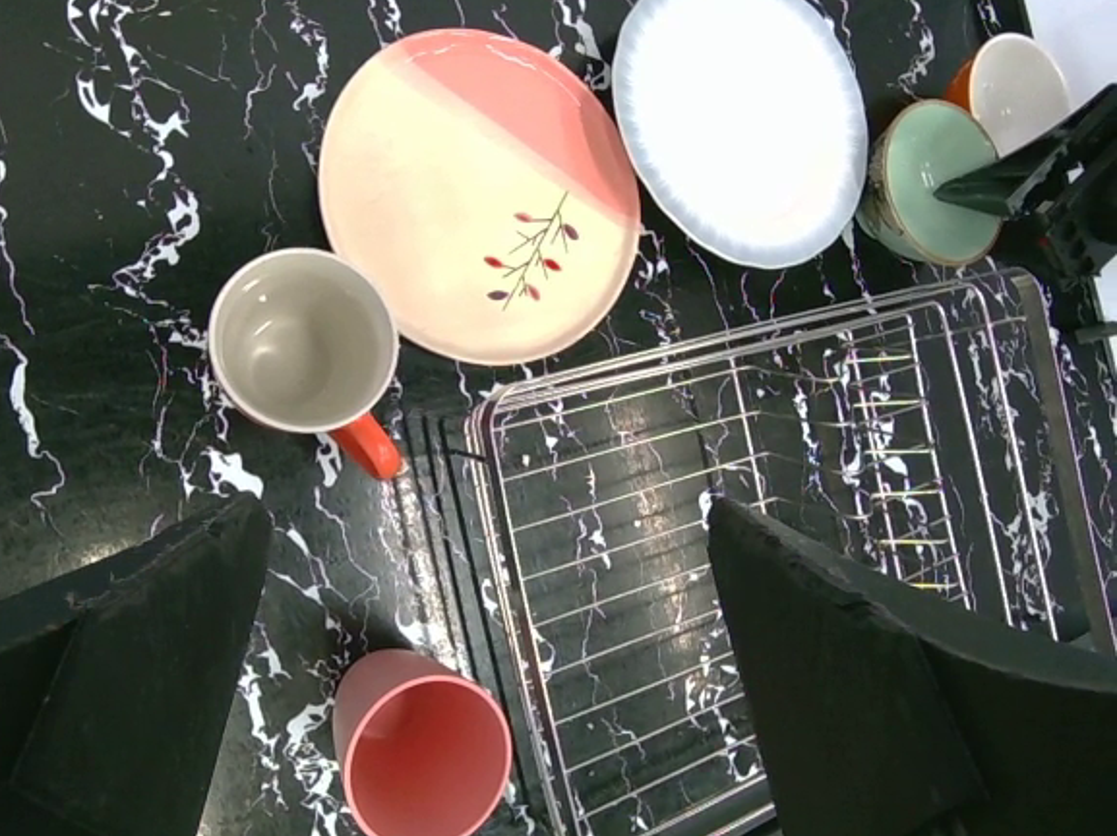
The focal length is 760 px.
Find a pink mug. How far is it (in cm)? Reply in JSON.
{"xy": [421, 747], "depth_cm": 40.6}
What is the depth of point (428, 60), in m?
0.459
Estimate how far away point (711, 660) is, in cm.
51.6
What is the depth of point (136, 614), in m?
0.093
